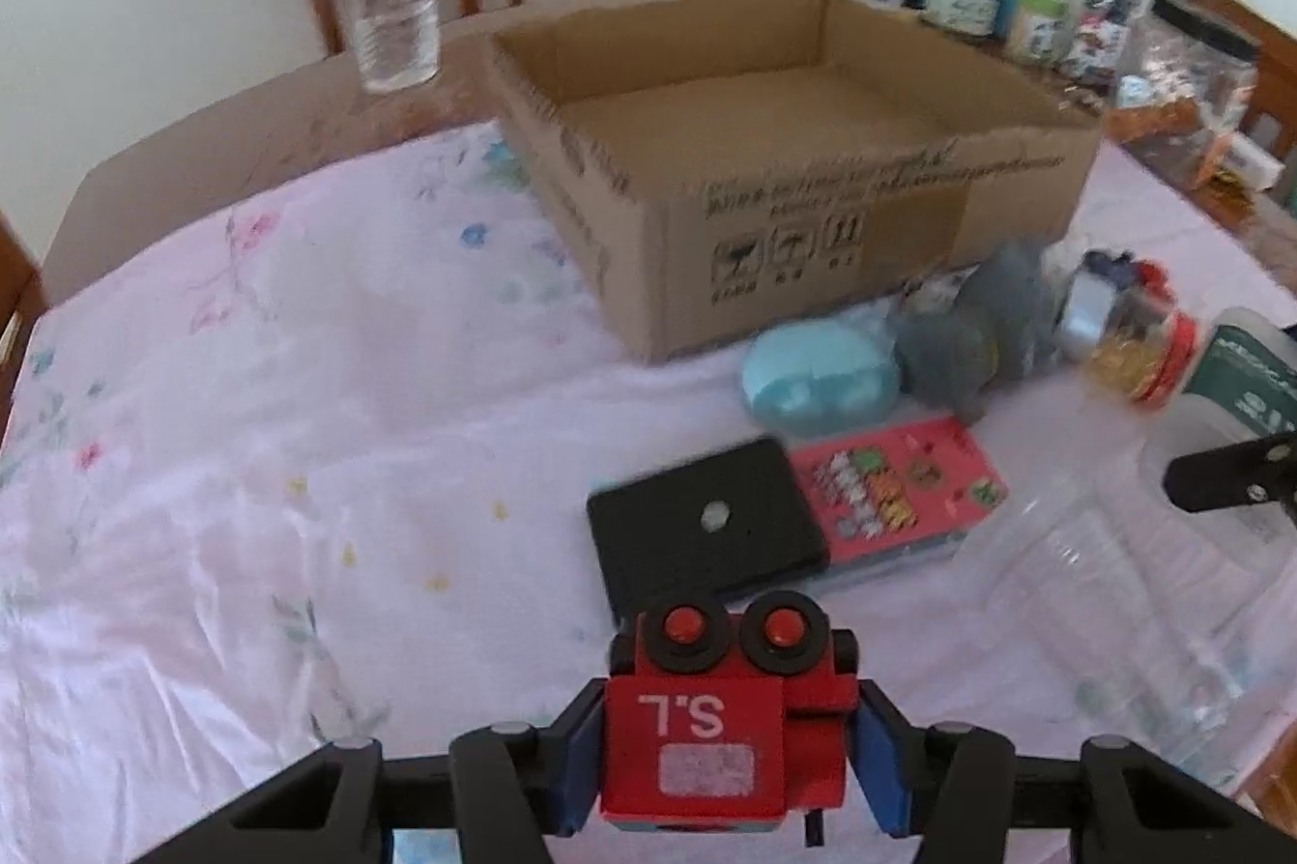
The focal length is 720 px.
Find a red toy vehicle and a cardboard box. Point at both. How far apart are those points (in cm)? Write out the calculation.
Red toy vehicle: pixel (723, 714), depth ≈ 13.1 cm
Cardboard box: pixel (744, 178), depth ≈ 22.0 cm
Difference across the image ≈ 15.1 cm
Depth difference = 22.0 - 13.1 = 8.9 cm
Total distance = sqrt(difference across the image^2 + depth difference^2) = sqrt(15.1^2 + 8.9^2) = 17.5 cm
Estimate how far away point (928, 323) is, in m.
0.25
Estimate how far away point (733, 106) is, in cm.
38.9
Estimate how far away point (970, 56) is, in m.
0.33
